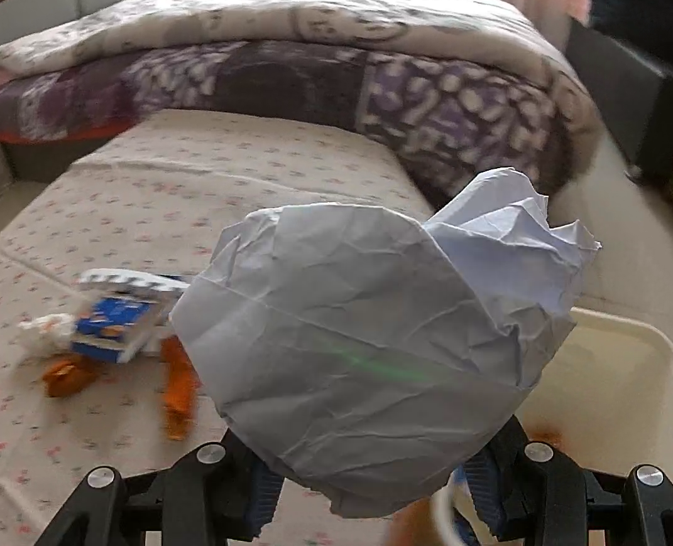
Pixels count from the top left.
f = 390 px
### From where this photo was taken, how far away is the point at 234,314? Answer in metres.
0.077

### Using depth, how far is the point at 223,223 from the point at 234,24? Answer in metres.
0.484

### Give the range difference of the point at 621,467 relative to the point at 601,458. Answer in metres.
-0.046

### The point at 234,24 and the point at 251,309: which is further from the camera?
point at 234,24

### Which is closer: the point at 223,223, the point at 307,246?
point at 307,246

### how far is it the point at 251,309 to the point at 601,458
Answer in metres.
0.458

